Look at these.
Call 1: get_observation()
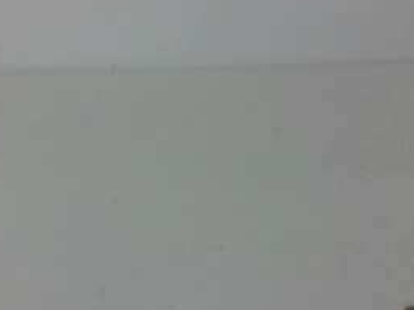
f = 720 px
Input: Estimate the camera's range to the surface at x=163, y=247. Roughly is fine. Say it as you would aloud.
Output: Sixteen inches.
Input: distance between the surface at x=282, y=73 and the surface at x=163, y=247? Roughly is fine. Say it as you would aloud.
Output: Eleven inches.
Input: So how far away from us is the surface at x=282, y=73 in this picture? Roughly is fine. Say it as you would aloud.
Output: Twenty-five inches.
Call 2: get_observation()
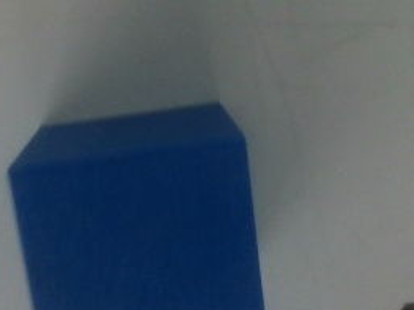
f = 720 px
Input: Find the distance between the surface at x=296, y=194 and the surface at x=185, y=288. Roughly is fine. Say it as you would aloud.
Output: Two inches.
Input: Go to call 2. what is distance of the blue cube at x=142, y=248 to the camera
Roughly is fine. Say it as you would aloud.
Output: Six inches.
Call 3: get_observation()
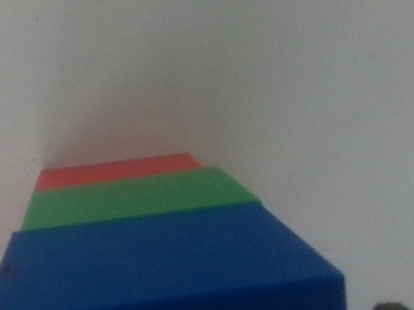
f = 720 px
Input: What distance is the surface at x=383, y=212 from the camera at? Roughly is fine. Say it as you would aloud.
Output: Ten inches.
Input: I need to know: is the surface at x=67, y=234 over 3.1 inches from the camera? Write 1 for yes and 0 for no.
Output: 1
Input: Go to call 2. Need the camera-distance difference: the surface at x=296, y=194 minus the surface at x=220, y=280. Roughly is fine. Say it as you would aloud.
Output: Two inches.
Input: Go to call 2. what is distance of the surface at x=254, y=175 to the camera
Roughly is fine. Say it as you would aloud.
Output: Eight inches.
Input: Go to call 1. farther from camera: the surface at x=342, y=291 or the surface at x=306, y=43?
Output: The surface at x=306, y=43.
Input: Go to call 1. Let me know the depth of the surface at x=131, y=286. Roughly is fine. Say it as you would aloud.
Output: Fifteen inches.
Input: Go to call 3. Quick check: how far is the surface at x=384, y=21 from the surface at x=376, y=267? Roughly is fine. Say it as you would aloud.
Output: Three inches.
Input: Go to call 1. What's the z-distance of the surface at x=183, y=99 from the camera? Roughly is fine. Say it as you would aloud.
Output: Twenty-three inches.
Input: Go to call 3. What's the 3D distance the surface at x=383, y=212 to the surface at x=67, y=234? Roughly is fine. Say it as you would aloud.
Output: Five inches.
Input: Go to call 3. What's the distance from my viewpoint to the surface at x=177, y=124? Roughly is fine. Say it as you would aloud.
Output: Nine inches.
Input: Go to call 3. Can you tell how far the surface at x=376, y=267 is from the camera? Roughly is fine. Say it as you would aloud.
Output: Ten inches.
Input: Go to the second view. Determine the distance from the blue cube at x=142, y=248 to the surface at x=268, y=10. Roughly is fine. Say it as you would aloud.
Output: Three inches.
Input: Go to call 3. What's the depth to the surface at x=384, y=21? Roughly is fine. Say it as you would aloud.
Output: Ten inches.
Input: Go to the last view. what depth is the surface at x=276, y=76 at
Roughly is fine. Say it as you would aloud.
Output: Nine inches.
